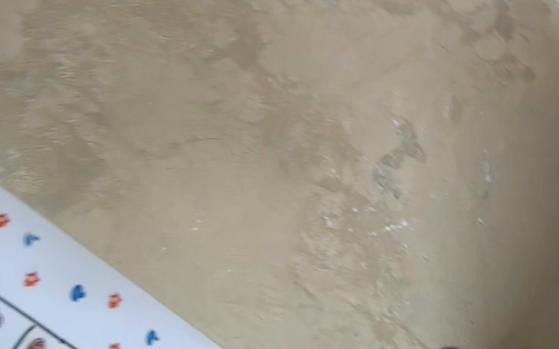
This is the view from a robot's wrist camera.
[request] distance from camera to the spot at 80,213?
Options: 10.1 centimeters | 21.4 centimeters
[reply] 21.4 centimeters
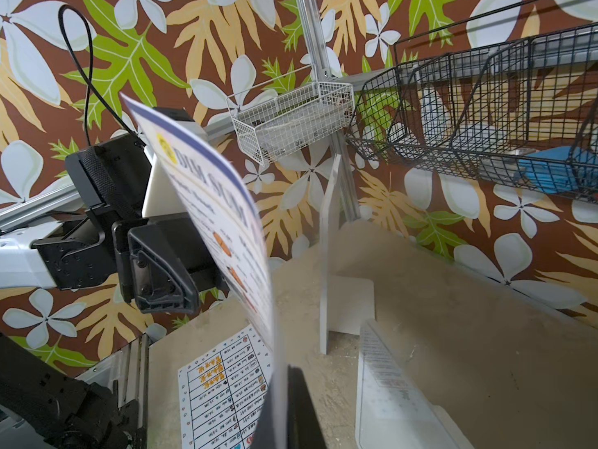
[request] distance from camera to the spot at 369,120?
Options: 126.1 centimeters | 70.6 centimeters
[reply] 70.6 centimeters
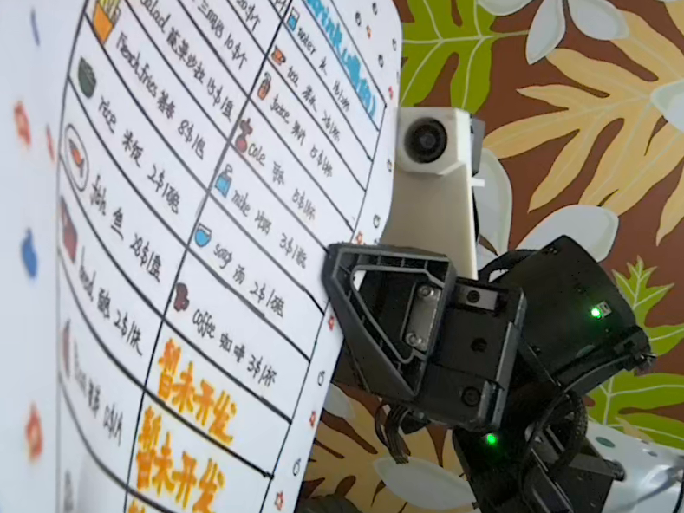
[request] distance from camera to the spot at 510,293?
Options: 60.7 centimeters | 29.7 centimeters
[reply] 29.7 centimeters
